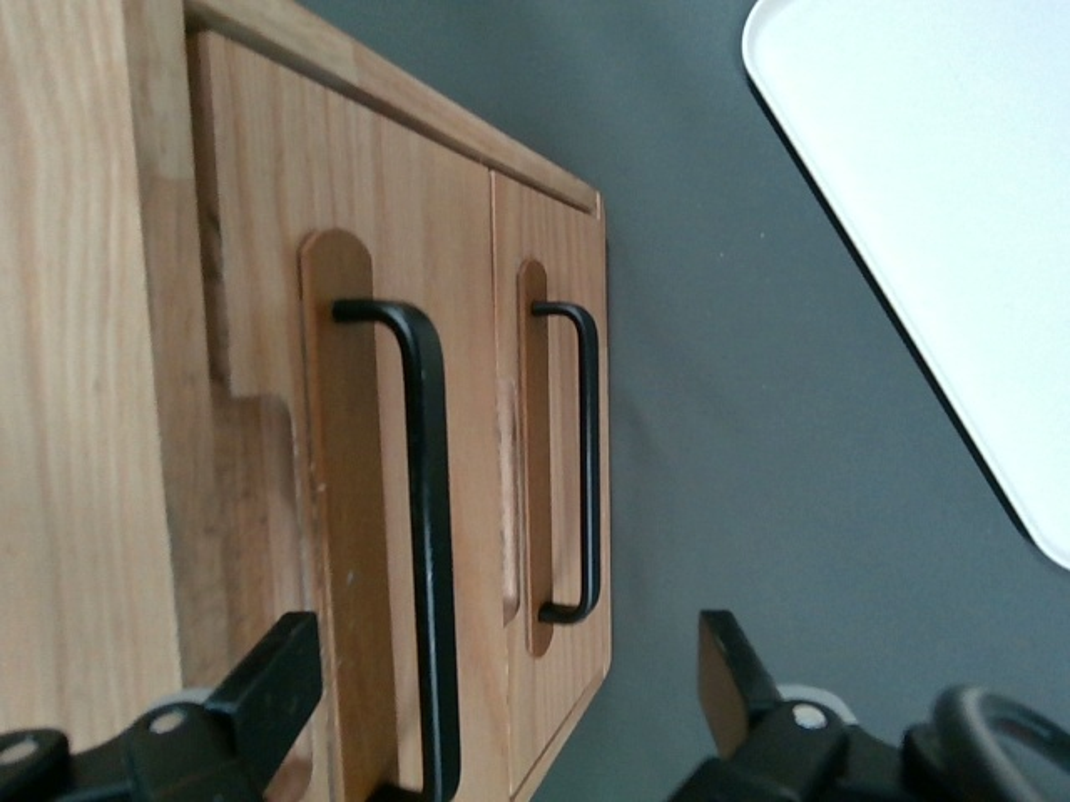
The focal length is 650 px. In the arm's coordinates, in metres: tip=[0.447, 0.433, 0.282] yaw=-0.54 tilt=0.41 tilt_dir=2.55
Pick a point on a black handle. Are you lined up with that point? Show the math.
Black handle: at (418, 338)
Spot straight below the gripper: (711, 432)
Error right in the image ~ -0.038 m
Error up in the image ~ 0.068 m
Image right, in the arm's axes = (cos(yaw), sin(yaw)) = (cos(-0.54), sin(-0.54)) = (0.858, -0.514)
Image up, in the arm's axes = (-sin(yaw), cos(yaw)) = (0.514, 0.858)
Move = error right * image right + error up * image up = -0.038 * (0.858, -0.514) + 0.068 * (0.514, 0.858) = (0.002, 0.078) m
Goal = tip + move = (0.447, 0.433) + (0.002, 0.078) = (0.449, 0.511) m
Distance to move = sqrt(0.002**2 + 0.078**2) = 0.078 m
Lined up (within 0.02 m)? 0.078 >= 0.02, so no
